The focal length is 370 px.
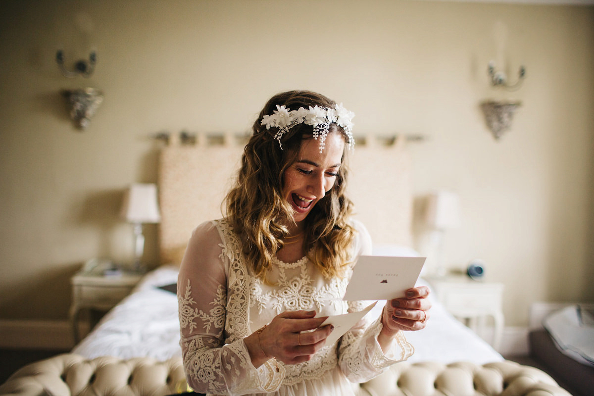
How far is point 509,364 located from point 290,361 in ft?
3.41

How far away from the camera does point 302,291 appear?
1.04 metres

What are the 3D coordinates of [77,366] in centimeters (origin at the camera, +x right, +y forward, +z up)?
(-76, 127, -59)

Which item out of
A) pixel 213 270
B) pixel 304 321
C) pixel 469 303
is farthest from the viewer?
pixel 469 303

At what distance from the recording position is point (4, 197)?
9.66 ft

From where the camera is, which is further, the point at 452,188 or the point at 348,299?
the point at 452,188

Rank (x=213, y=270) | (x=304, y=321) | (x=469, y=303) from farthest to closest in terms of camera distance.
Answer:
(x=469, y=303)
(x=213, y=270)
(x=304, y=321)

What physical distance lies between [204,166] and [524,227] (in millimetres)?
2777

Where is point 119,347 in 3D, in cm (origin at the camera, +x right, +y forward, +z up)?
(-82, 169, -69)

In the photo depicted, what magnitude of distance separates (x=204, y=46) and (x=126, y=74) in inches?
26.3

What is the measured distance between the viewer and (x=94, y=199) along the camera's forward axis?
2992 mm

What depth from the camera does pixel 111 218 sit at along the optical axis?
9.89 feet

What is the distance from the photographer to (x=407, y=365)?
139cm

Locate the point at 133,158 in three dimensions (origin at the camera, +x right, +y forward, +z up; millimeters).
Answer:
(-1333, 2996, 326)

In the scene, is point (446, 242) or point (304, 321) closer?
point (304, 321)

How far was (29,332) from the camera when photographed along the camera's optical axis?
3.03m

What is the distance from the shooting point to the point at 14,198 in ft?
9.69

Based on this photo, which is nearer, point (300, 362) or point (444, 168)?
point (300, 362)

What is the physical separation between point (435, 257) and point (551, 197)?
1128 millimetres

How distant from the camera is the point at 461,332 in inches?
78.0

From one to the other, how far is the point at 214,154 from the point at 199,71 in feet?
2.25

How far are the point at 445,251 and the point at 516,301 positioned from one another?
0.79m

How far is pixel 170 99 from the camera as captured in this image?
2.99 metres
